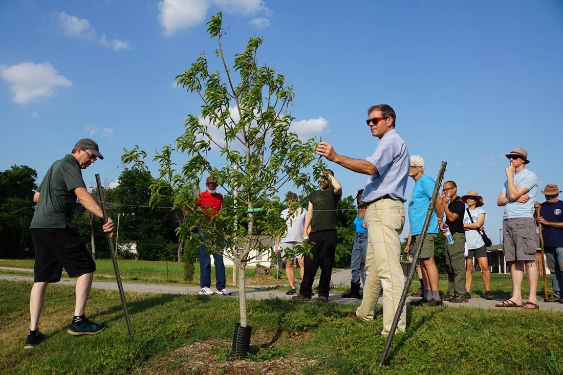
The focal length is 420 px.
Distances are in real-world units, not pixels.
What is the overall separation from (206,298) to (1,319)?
2.92 meters

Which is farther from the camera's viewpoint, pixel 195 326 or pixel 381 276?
pixel 195 326

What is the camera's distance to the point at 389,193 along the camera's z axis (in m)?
4.34

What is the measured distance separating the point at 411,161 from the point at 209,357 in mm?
4633

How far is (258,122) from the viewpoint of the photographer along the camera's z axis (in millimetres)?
4535

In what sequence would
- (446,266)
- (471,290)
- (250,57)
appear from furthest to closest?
(471,290), (446,266), (250,57)

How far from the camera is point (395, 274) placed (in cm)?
432

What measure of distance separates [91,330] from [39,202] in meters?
1.69

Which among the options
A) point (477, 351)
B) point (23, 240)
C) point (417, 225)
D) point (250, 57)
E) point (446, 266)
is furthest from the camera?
point (23, 240)

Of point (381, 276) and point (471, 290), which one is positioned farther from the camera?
point (471, 290)

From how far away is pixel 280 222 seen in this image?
4344mm

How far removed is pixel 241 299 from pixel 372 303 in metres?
1.71

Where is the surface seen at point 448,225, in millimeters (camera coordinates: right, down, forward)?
(3115, 716, 7863)

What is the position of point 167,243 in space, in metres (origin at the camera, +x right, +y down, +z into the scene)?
(-16.55, 8.11, 61.31)

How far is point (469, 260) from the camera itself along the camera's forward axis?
8.89m

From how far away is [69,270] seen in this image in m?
5.08

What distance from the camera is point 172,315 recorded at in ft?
18.4

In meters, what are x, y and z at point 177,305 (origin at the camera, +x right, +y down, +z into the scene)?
(-1.57, 1.79, 6.39)

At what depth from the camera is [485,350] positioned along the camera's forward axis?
394 cm

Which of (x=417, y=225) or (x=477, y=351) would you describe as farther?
(x=417, y=225)

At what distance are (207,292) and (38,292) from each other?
11.4 feet

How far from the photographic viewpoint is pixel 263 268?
25141 millimetres

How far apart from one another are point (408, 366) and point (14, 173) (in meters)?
58.8
